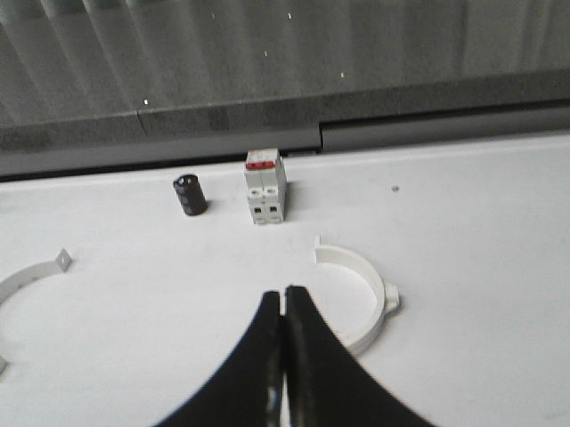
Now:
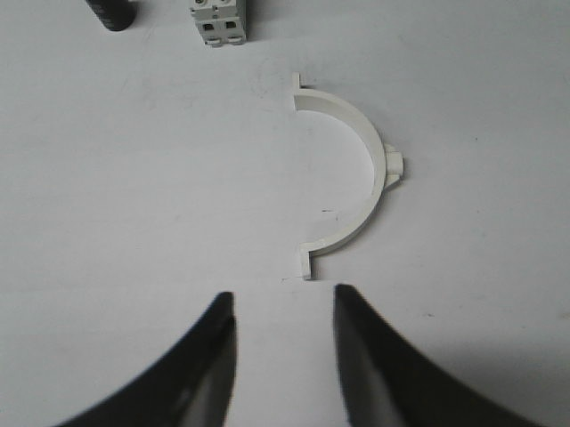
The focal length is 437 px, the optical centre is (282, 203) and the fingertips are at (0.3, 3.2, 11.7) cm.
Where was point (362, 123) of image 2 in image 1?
[365, 266]
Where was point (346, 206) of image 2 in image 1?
[354, 328]
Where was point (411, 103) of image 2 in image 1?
[404, 259]
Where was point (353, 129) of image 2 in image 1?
[360, 275]
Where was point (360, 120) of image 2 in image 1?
[364, 264]
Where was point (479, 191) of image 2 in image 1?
[463, 319]
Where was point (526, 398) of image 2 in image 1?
out of view
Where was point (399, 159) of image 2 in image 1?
[396, 291]
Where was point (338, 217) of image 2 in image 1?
[349, 336]
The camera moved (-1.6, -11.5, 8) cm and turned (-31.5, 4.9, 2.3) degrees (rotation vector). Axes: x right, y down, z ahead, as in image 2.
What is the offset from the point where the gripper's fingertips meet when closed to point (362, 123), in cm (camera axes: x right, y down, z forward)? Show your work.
In image 1: (365, 266)
Lens distortion: small
Without the rotation = (365, 266) rotated by (31.5, -4.9, -2.3) degrees = (328, 13)
Disparity in y = 13 − 123 = -110 px
Pixels from centre = 13 − 203 = -190 px
Depth = (focal length × move down − pixels from centre × move ahead) ÷ disparity = (437 × (-11.5) − (-190) × 8) ÷ (-110) = (-5025.5 − (-1520)) ÷ (-110) = -3505.5 ÷ (-110) = 31.9 cm
Right of the camera = (x − centre x) × depth ÷ focal length = (362 − 282) × 31.9 ÷ 437 = 5.8 cm
Down from the camera = (y − centre y) × depth ÷ focal length = (123 − 203) × 31.9 ÷ 437 = -5.8 cm
From the fingertips = (right, down, depth) − fingertips = (5.8, -5.8, 31.9) − (0.3, 3.2, 11.7) = (5.5, -9.0, 20.2) cm
Is that point where the fingertips would close? no
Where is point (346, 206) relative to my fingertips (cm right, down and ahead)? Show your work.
In image 1: (354, 328)
Lens distortion: small
Without the rotation = (354, 328) rotated by (31.5, -4.9, -2.3) degrees = (315, 79)
Disparity in y = 79 − 206 = -127 px
Pixels from centre = 79 − 203 = -124 px
Depth = (focal length × move down − pixels from centre × move ahead) ÷ disparity = (437 × (-11.5) − (-124) × 8) ÷ (-127) = (-5025.5 − (-992)) ÷ (-127) = -4033.5 ÷ (-127) = 31.8 cm
Right of the camera = (x − centre x) × depth ÷ focal length = (346 − 282) × 31.8 ÷ 437 = 4.7 cm
Down from the camera = (y − centre y) × depth ÷ focal length = (206 − 203) × 31.8 ÷ 437 = 0.2 cm
From the fingertips = (right, down, depth) − fingertips = (4.7, 0.2, 31.8) − (0.3, 3.2, 11.7) = (4.4, -3.0, 20.1) cm
Is that point where the fingertips would close? no
